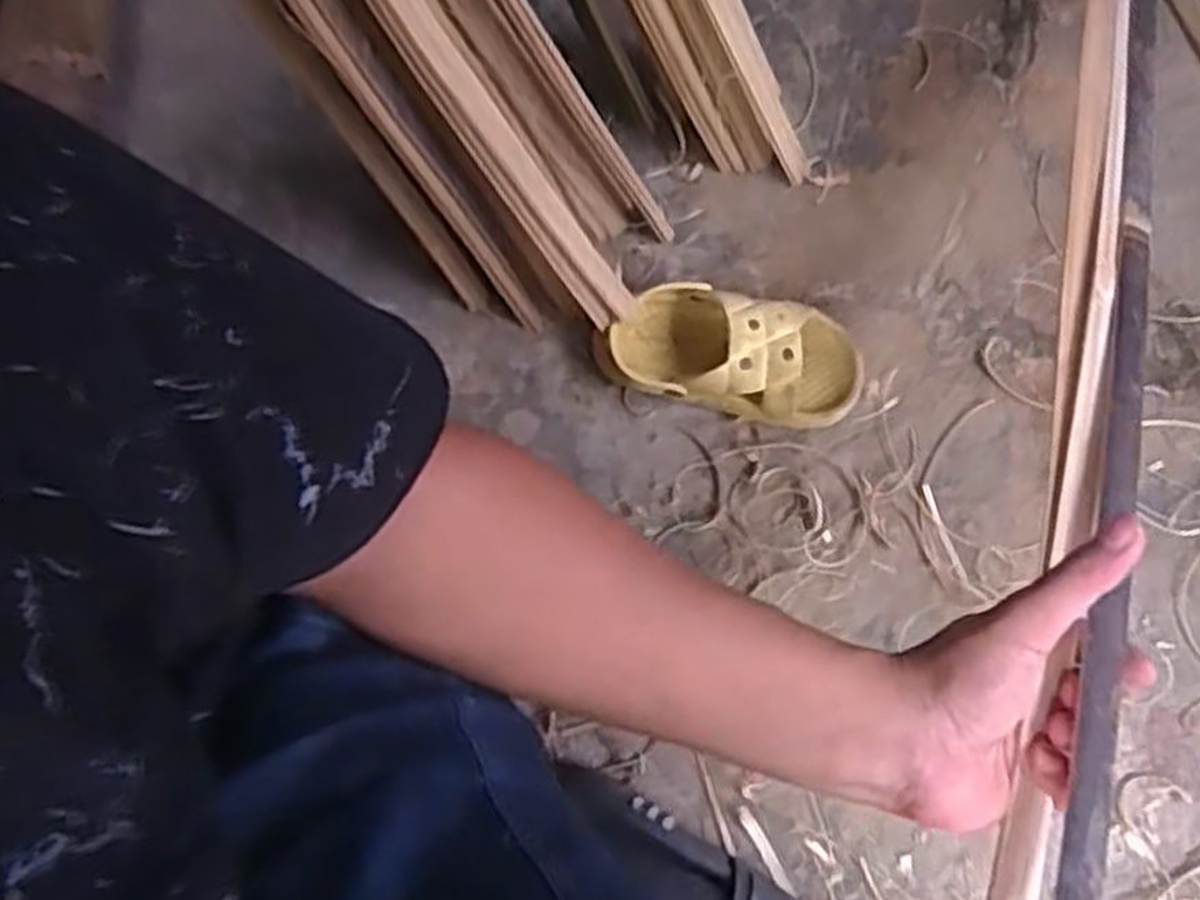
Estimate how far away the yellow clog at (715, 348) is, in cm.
71.2
